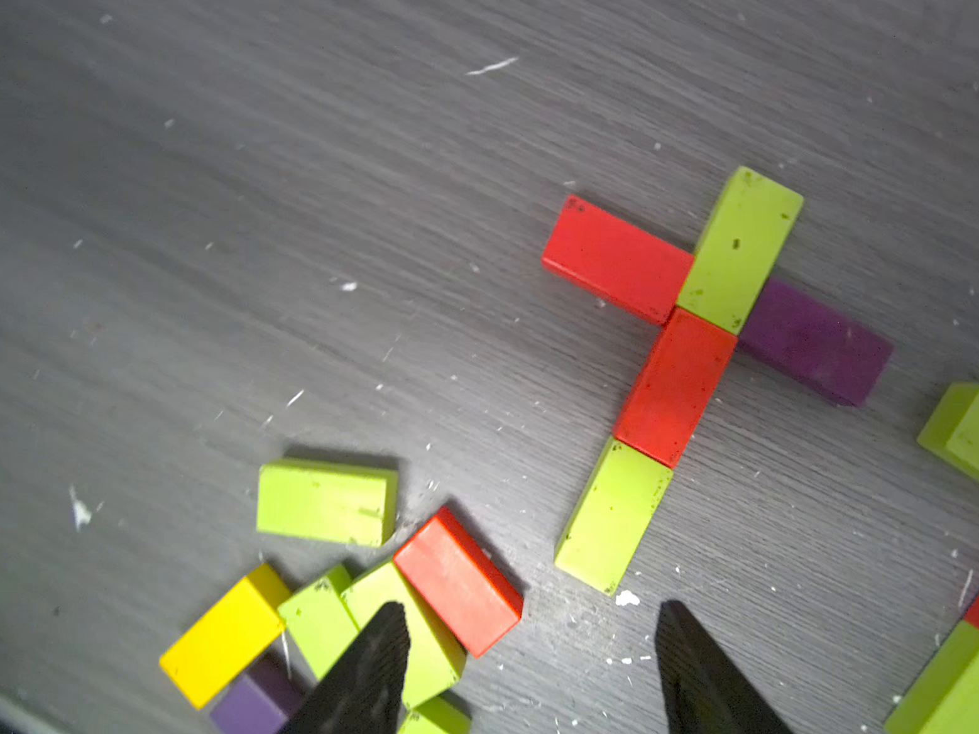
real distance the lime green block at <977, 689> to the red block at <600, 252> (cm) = 23
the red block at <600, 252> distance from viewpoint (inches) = 7
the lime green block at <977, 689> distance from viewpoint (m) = 0.18
